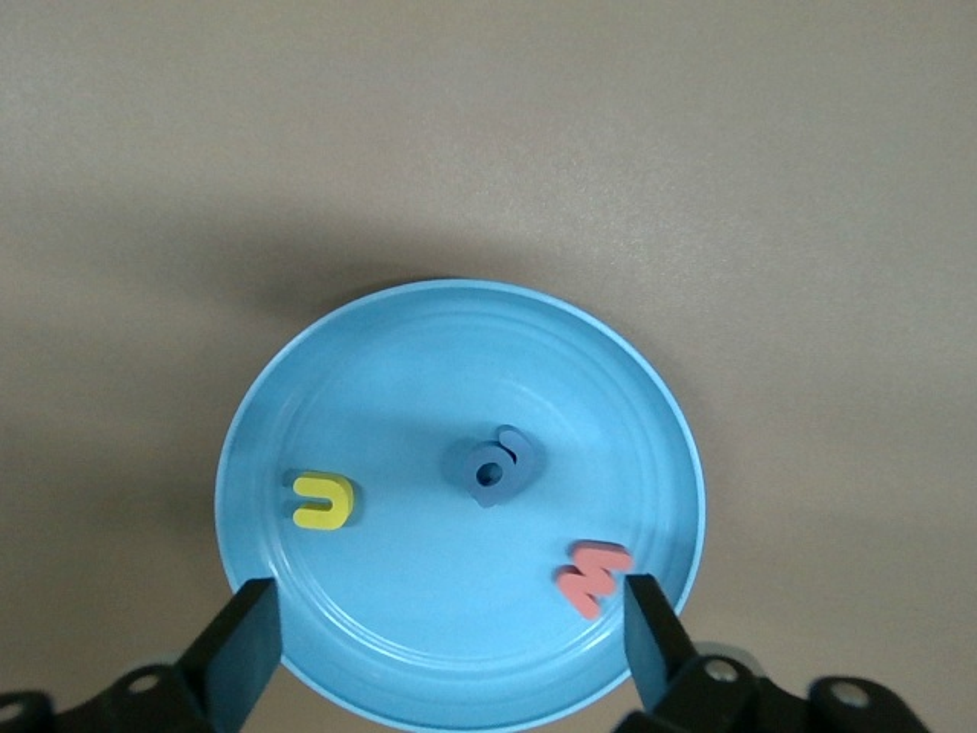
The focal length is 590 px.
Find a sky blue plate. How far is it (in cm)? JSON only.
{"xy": [429, 619], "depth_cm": 26.4}
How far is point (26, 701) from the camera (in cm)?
9.8
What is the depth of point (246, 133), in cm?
23.3
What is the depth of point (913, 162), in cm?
23.5
